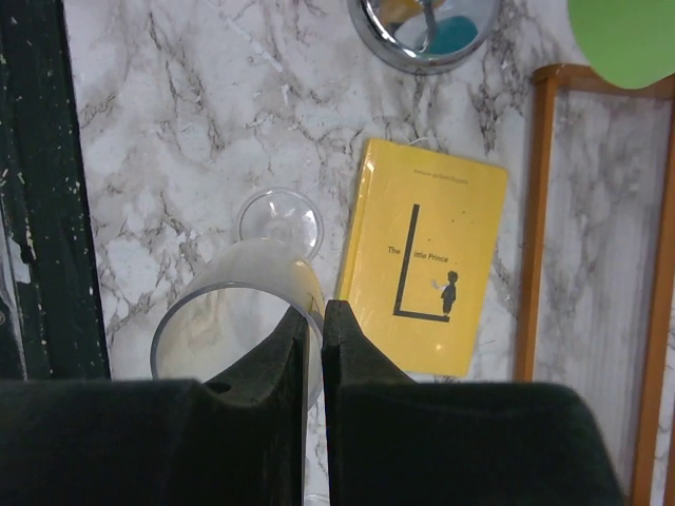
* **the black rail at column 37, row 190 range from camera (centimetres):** 35
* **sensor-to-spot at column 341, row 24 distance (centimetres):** 38
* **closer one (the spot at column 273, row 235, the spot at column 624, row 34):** spot at column 624, row 34
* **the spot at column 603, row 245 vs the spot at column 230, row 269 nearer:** spot at column 230, row 269
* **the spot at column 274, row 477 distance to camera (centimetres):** 6
